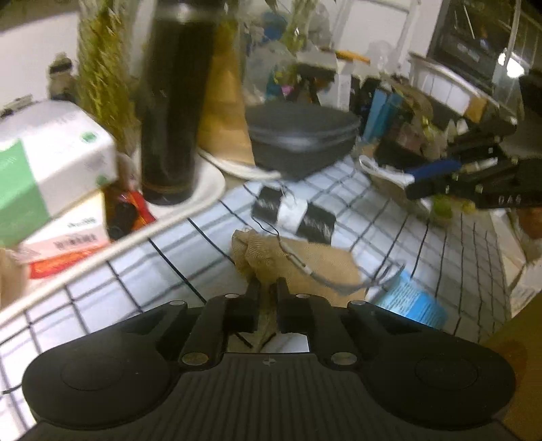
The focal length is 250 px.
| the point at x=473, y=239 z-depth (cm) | 36.9 |
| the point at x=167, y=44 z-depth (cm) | 15.1 |
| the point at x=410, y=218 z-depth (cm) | 35.5 |
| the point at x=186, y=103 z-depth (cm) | 19.7 |
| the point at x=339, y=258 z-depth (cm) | 23.3 |
